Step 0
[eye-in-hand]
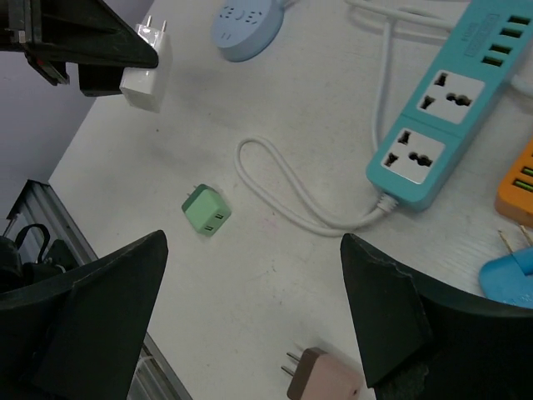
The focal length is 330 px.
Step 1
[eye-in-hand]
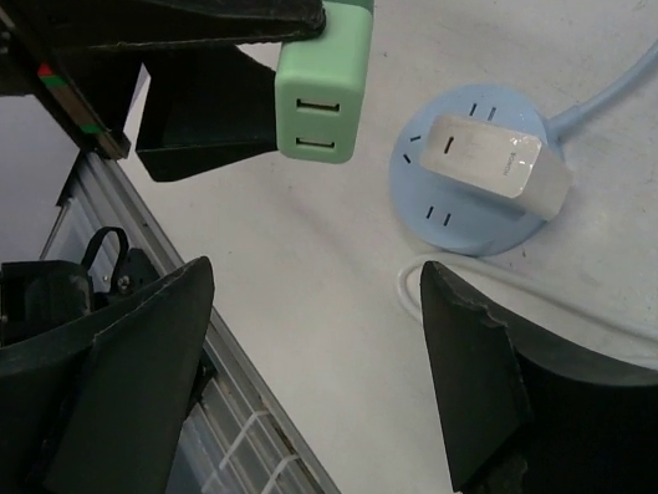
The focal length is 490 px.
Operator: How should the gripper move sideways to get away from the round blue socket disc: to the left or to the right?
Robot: Left
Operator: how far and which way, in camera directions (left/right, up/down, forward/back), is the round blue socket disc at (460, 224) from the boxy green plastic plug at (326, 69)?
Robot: 7.4 cm right, 4.5 cm down, 14.3 cm forward
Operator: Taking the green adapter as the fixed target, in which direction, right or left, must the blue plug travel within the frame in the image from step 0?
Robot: Left
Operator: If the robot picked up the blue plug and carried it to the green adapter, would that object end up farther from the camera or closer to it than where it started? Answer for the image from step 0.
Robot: Farther
